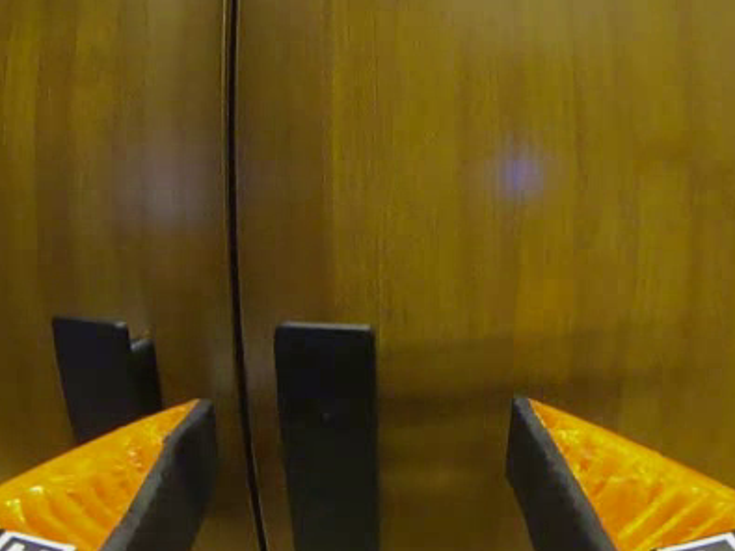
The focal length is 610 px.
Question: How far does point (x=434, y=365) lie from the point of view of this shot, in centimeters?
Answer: 20.4

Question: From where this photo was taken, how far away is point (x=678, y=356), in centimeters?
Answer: 18.8

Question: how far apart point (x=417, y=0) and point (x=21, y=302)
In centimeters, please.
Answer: 21.5

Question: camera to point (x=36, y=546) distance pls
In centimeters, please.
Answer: 7.9

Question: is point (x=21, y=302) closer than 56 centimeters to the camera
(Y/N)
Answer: Y

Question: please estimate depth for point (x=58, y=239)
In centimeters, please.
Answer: 22.3

